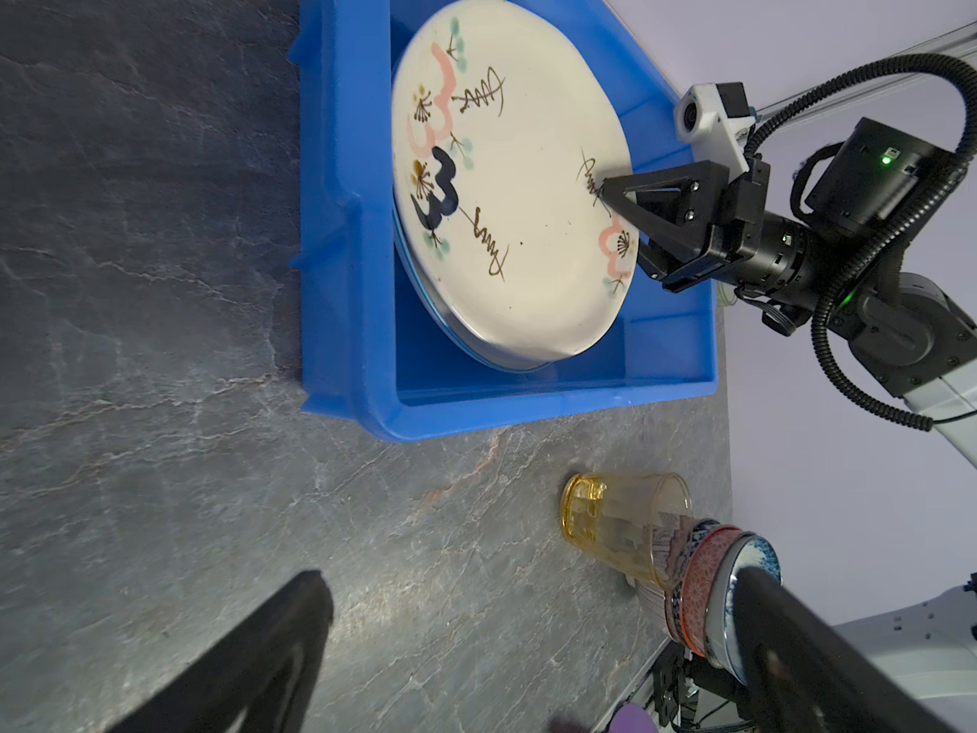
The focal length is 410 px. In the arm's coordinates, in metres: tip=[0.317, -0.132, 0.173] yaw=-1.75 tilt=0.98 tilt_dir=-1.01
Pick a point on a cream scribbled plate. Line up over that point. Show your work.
Cream scribbled plate: pixel (509, 138)
Going straight down, the gripper lands at: (270, 504)
Gap right in the image ≈ 0.107 m
Gap up in the image ≈ 0.206 m
Image right, in the arm's axes = (cos(yaw), sin(yaw)) = (cos(-1.75), sin(-1.75)) = (-0.178, -0.984)
Image up, in the arm's axes = (-sin(yaw), cos(yaw)) = (0.984, -0.178)
Move = gap right × image right + gap up × image up = 0.107 × (-0.178, -0.984) + 0.206 × (0.984, -0.178) = (0.184, -0.142) m
Target = tip + move = (0.317, -0.132) + (0.184, -0.142) = (0.501, -0.274) m
Length of the move = √(0.184² + (-0.142)²) = 0.232 m
Already lined up (within 0.02 m)? 0.232 ≥ 0.02, so no
